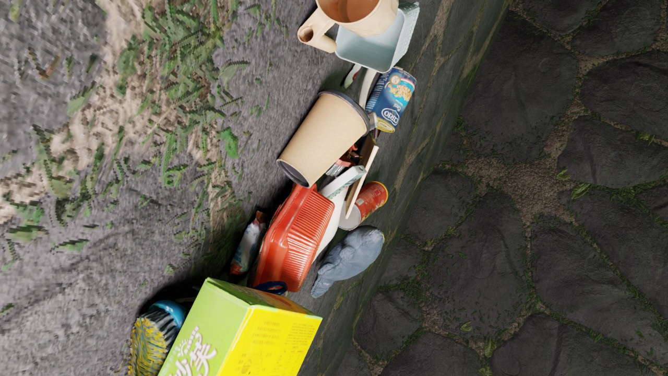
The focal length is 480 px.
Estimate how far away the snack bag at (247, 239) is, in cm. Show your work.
Opposite edges: (263, 212), (235, 275)
Real size across the line of sight ≈ 9.8 cm
Apparent size = √((263 - 235)² + (275 - 212)²) = 69 px
Distance from the camera = focal length × real size / apparent size = 480 × 9.8 / 69 = 68.2 cm
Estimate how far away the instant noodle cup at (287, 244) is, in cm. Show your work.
Opposite edges: (314, 183), (275, 281)
Real size across the line of sight ≈ 16.1 cm
Apparent size = √((314 - 275)² + (281 - 183)²) = 105 px
Distance from the camera = focal length × real size / apparent size = 480 × 16.1 / 105 = 73.6 cm
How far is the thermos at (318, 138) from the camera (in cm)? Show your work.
Opposite edges: (282, 170), (355, 102)
Real size across the line of sight ≈ 14.4 cm
Apparent size = √((355 - 282)² + (170 - 102)²) = 100 px
Distance from the camera = focal length × real size / apparent size = 480 × 14.4 / 100 = 69.1 cm
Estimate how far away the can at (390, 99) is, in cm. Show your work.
Opposite edges: (405, 71), (376, 128)
Real size across the line of sight ≈ 12.8 cm
Apparent size = √((405 - 376)² + (128 - 71)²) = 64 px
Distance from the camera = focal length × real size / apparent size = 480 × 12.8 / 64 = 96.0 cm
